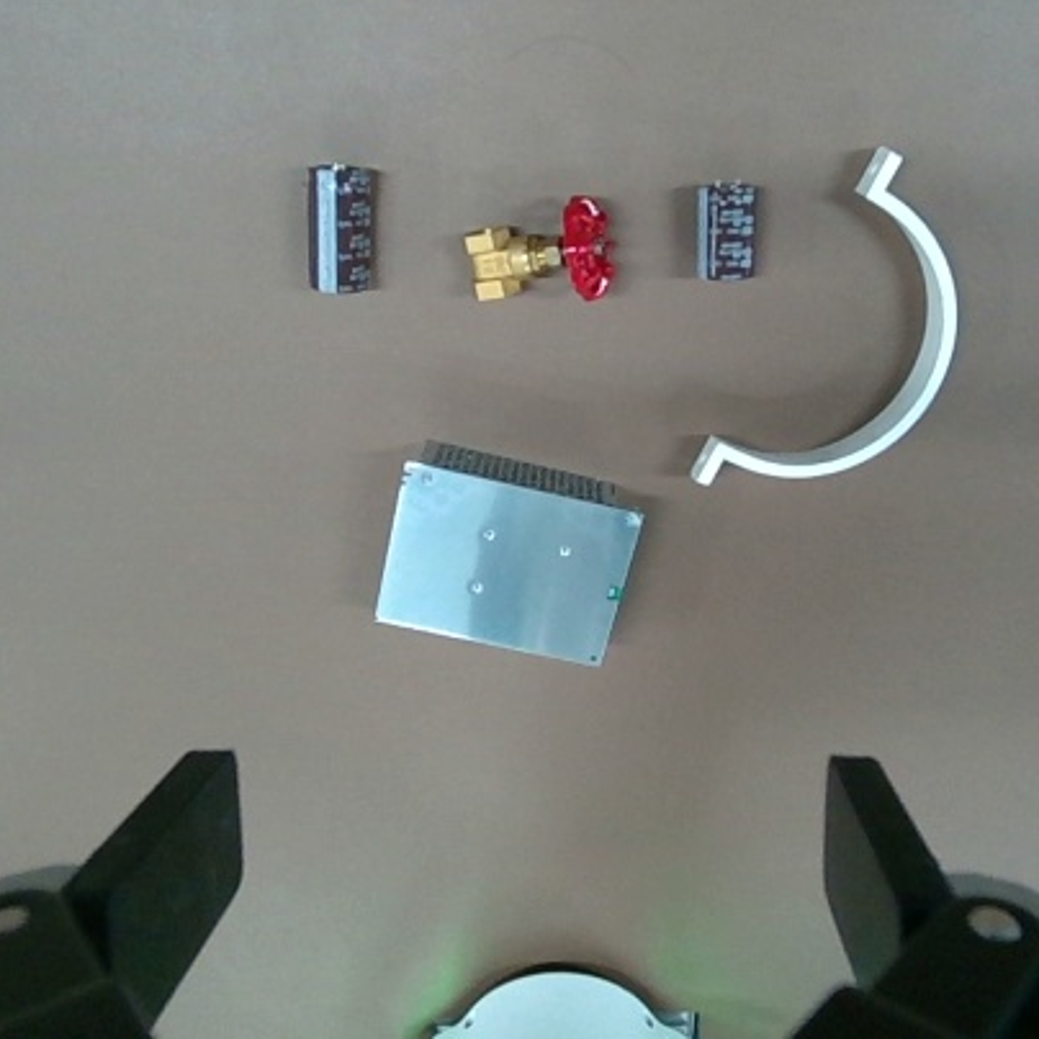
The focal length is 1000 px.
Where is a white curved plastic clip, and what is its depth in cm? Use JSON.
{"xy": [927, 376], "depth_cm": 53.0}
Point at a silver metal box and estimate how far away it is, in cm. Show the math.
Position in the image: (510, 551)
Edges: (394, 529), (626, 577)
Span in the image = √((626 - 394)² + (577 - 529)²) = 237 px
Actual span ≈ 12.8 cm
Distance from the camera = focal length × actual span / span in the image = 1000 × 12.8 / 237 = 54.0 cm
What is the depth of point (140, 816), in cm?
13.0
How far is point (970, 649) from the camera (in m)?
0.609
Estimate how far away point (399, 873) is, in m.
0.652
